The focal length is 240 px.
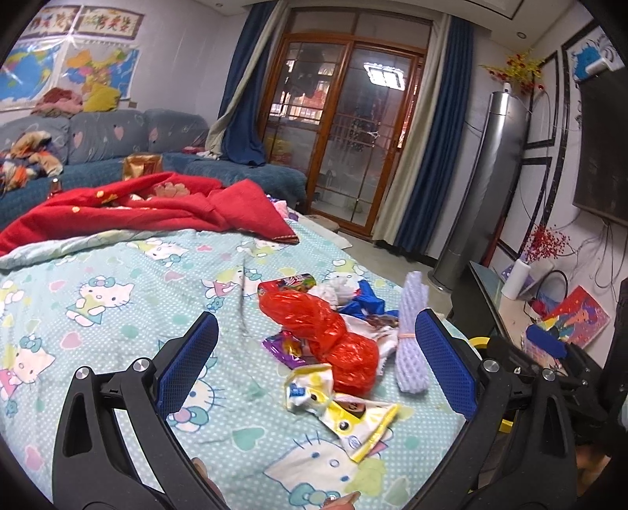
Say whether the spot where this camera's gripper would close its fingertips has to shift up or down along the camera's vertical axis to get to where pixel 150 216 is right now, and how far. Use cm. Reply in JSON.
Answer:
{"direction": "up", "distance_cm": 10.3}

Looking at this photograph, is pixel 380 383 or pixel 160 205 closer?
pixel 380 383

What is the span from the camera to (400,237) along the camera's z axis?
2139 mm

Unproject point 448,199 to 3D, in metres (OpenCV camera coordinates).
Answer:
(1.270, -0.479, 1.989)

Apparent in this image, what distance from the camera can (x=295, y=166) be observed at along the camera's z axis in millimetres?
2693

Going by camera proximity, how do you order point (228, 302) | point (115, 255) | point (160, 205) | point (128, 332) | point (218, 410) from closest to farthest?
point (218, 410)
point (128, 332)
point (228, 302)
point (115, 255)
point (160, 205)

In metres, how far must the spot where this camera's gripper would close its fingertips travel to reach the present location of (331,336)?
0.11

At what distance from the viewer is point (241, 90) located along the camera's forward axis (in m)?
2.09

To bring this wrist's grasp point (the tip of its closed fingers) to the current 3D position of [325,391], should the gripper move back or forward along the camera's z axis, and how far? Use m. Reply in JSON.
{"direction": "forward", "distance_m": 0.068}

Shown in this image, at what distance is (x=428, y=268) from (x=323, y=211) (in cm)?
132.7

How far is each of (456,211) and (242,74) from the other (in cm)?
268.0

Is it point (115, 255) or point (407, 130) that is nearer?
point (115, 255)

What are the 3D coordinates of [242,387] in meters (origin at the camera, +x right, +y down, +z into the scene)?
(-0.071, 0.137, 0.207)

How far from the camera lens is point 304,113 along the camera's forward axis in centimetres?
246.6

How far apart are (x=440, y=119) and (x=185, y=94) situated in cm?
307.7

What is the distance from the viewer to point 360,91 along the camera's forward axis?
7.182ft

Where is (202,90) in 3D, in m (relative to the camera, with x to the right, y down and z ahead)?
(-1.552, -2.217, 2.567)

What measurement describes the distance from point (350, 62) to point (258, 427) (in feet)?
9.73

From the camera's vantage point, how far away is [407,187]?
2.01 m

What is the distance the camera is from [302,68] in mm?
2281

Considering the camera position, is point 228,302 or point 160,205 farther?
point 160,205

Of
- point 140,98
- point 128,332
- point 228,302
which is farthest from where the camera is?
point 140,98

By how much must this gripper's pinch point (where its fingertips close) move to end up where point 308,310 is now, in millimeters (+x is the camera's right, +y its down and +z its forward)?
(-5, 24, 101)

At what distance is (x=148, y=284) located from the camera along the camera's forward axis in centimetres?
29.4

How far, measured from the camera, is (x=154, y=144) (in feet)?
6.69

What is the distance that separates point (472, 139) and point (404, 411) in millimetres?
2374

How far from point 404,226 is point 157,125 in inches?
110.77
